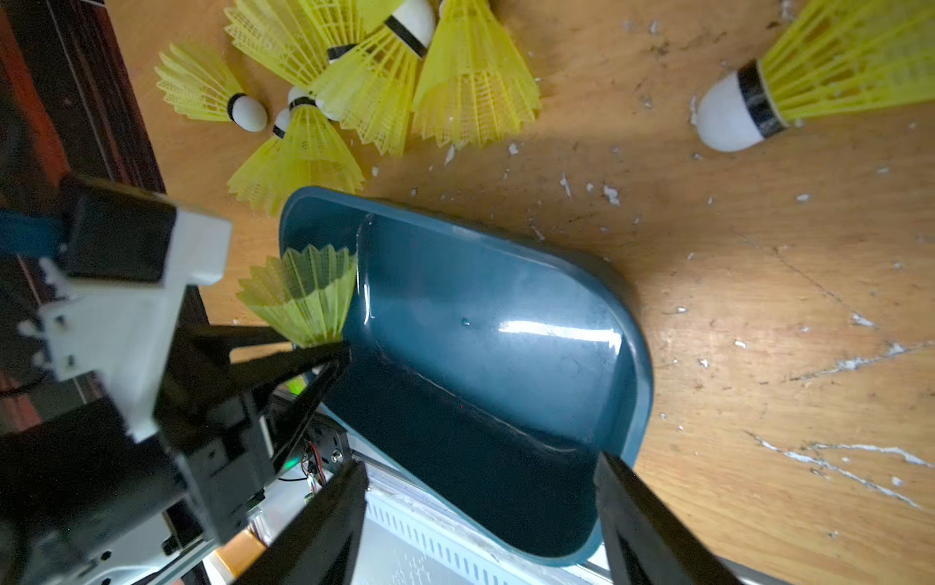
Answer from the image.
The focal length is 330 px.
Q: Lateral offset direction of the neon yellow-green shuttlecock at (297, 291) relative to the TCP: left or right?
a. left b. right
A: a.
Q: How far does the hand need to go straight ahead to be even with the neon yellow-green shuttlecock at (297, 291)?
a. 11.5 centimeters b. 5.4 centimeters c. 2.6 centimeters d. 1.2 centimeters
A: a.
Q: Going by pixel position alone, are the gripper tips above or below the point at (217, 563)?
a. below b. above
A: b.
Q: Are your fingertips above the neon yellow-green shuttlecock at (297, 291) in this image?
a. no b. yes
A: a.
